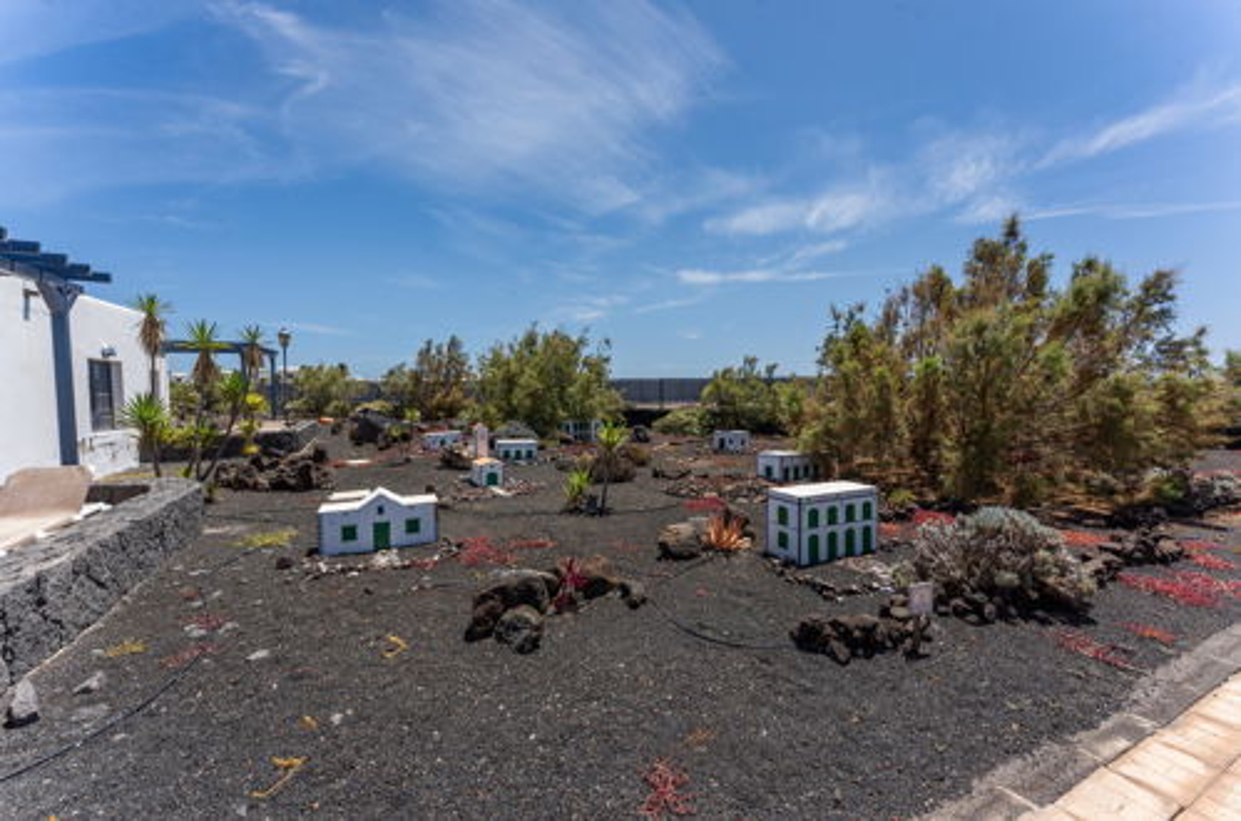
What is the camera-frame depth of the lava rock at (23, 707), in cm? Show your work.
Edges: (22, 680), (21, 726)
Physical size across the line of sight: about 32.5 cm
Size in the image = sqrt((22 - 21)^2 + (726 - 680)^2) = 46 px
Focal length: about 550 px
Distance from the camera = focal length * physical size / size in the image = 550 * 32.5 / 46 = 388.6 cm
